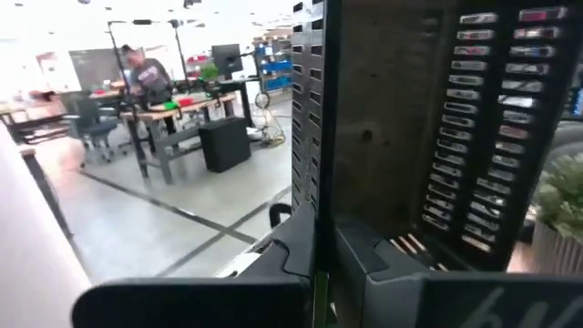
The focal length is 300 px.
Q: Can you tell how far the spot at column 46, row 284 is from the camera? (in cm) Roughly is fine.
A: 22
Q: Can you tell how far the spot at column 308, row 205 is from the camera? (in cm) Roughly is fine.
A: 10
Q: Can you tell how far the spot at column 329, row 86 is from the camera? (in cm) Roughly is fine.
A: 9
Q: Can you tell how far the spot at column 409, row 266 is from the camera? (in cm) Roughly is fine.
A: 6
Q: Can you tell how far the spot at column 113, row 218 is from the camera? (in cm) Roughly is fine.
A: 279
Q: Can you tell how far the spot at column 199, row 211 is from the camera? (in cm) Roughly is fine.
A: 277
